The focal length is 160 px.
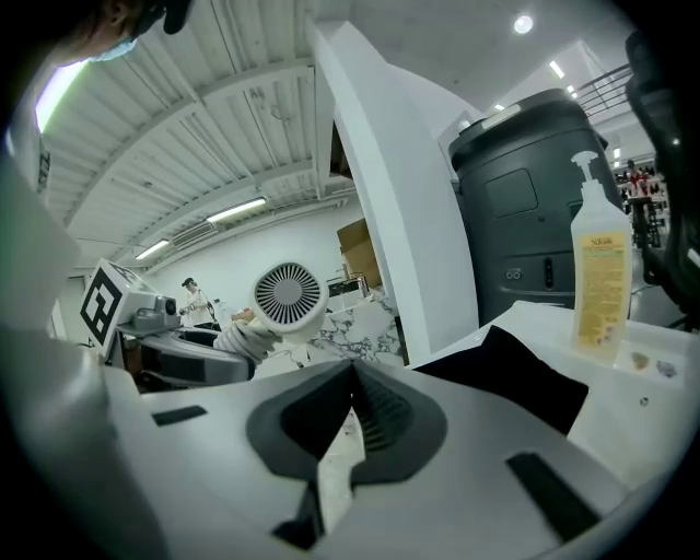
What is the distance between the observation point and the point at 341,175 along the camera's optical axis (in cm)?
285.9

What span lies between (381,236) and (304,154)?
2692 mm

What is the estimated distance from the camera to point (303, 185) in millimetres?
3140

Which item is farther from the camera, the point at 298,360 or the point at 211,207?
the point at 211,207

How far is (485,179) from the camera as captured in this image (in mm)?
416

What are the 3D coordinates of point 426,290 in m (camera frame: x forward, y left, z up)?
(0.487, -0.223, -0.035)

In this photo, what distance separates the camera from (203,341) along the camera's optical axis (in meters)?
0.147

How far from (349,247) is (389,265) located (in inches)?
42.55

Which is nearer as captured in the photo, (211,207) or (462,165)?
(462,165)

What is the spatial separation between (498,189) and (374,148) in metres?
0.423

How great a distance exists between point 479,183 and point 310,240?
3802mm

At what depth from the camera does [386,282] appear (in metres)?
1.502

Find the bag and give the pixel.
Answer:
[504, 374]

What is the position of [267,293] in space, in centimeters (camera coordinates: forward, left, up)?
(13.8, 7.7, -1.3)

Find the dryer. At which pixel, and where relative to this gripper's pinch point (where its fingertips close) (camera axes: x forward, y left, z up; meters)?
(288, 294), offset (0.035, 0.052, 0.039)

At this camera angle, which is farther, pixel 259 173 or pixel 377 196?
pixel 259 173

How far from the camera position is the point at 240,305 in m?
3.709

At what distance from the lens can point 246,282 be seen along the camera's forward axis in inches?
146.53

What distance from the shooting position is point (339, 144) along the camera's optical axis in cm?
216.1
